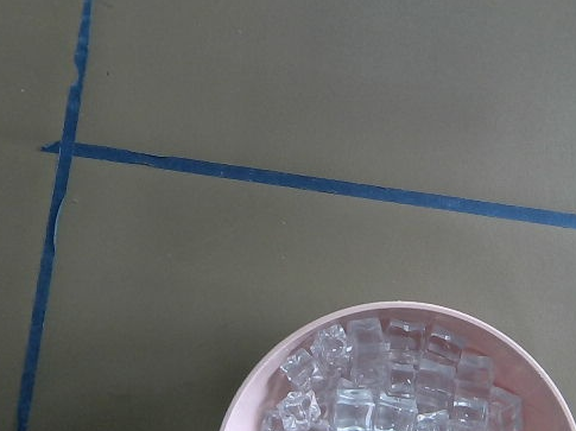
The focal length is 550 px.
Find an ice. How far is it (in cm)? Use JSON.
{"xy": [396, 412], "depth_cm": 33.7}
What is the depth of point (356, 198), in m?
0.393
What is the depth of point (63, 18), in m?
0.401
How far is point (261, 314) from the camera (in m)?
0.394
